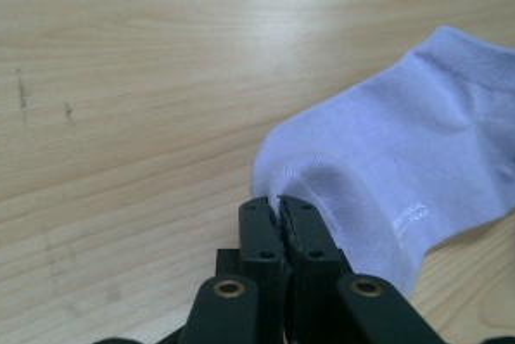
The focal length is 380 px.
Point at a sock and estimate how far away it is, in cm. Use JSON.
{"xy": [429, 149], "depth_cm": 16.9}
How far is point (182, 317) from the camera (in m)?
0.150
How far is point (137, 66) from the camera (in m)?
0.213
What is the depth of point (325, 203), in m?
0.118
